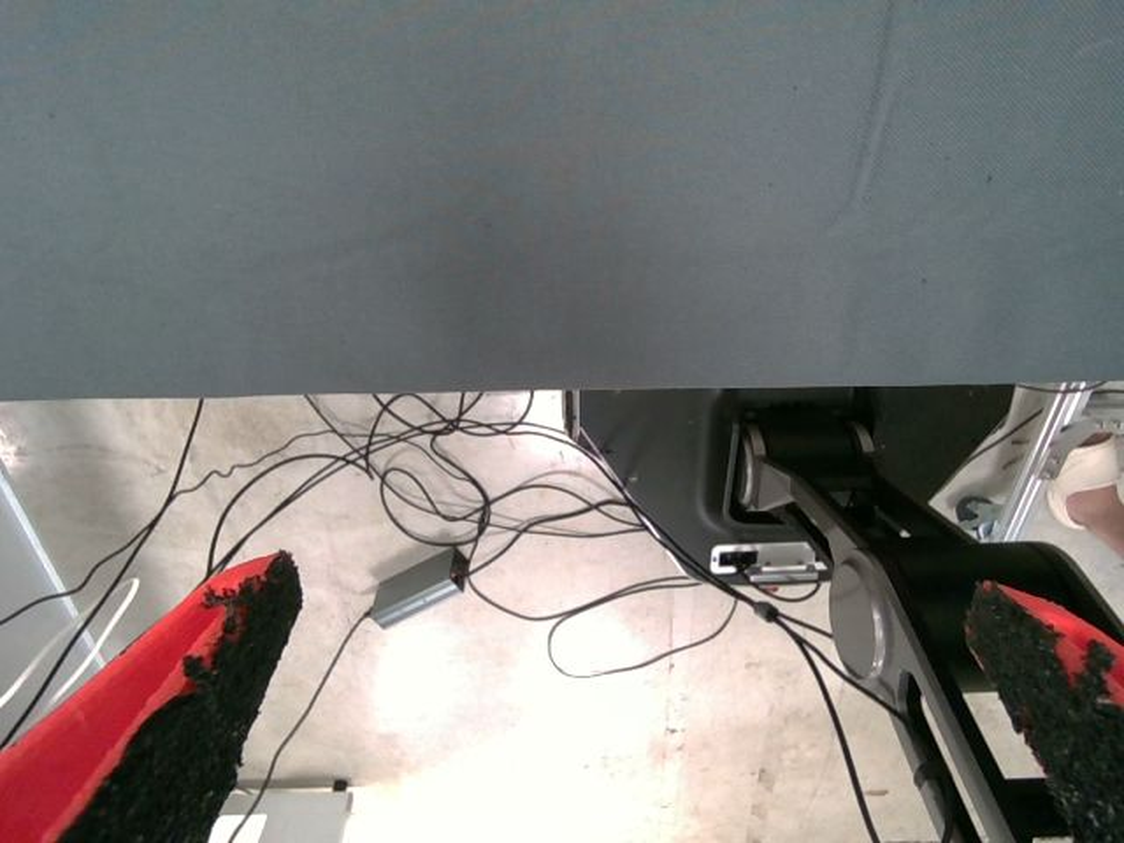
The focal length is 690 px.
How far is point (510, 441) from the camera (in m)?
1.315
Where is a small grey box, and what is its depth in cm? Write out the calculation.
Location: (434, 578)
Edge pixels: (370, 612), (467, 563)
Span in the image = √((467 − 370)² + (612 − 563)²) = 109 px
True span ≈ 22.4 cm
Distance = focal length × true span / span in the image = 690 × 22.4 / 109 = 141.8 cm
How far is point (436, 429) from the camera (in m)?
1.282
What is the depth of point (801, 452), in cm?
89.2
